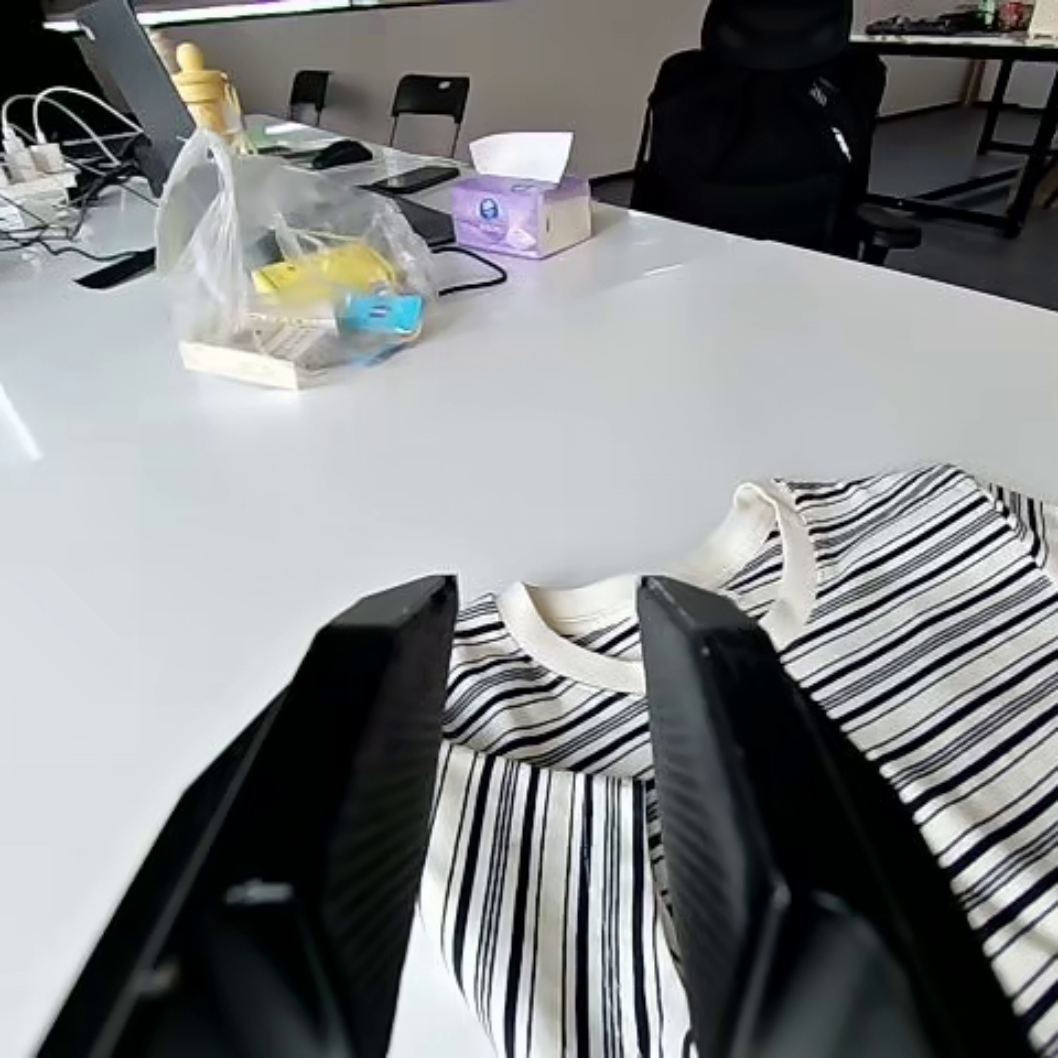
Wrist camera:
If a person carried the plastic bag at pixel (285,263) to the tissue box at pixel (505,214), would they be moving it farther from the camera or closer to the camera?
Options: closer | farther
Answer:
farther
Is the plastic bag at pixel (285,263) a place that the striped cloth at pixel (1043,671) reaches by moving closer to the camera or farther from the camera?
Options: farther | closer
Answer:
farther
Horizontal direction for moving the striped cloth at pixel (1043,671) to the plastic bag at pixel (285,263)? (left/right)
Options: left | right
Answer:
left
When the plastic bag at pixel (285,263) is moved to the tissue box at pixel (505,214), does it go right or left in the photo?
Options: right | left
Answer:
right
